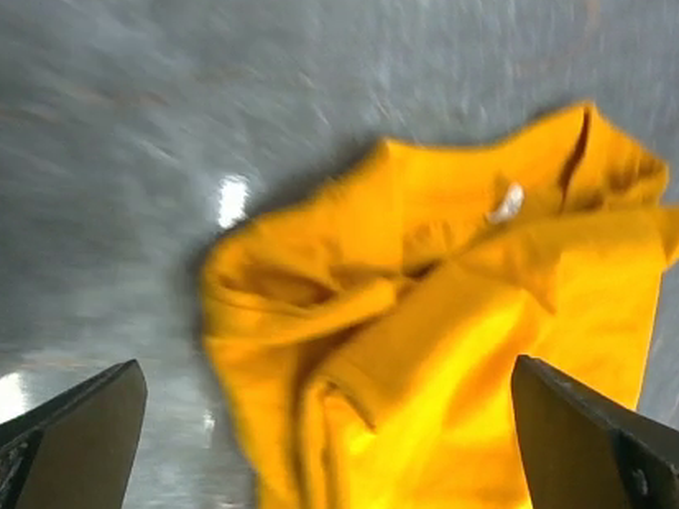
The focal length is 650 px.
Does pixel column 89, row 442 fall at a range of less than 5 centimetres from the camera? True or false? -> false
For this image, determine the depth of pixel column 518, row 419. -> 14.2 centimetres
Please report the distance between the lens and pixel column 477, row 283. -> 23.6 centimetres
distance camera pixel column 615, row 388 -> 33.4 centimetres
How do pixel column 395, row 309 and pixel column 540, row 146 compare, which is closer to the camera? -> pixel column 395, row 309
